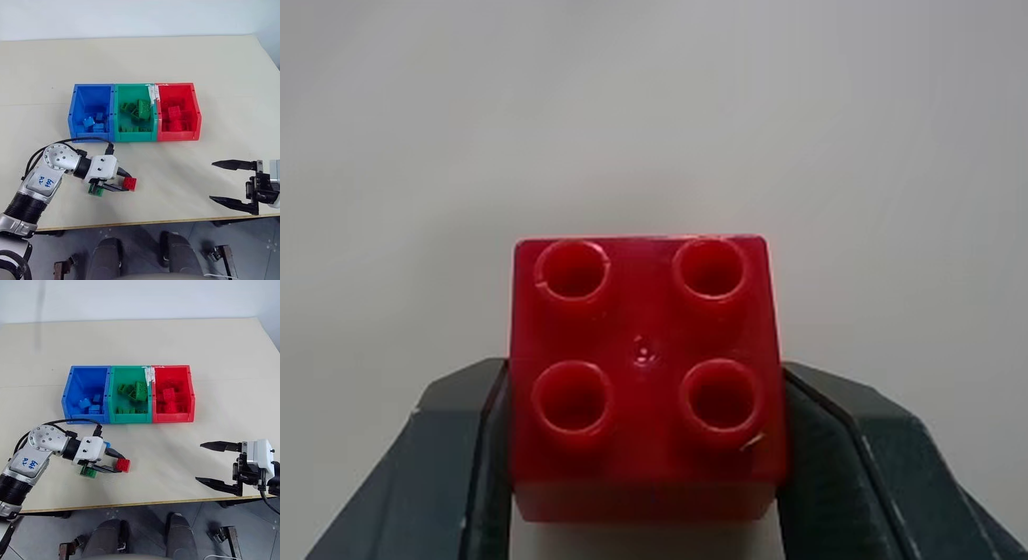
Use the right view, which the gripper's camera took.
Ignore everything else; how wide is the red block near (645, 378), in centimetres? 3.0
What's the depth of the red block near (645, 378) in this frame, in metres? 0.092
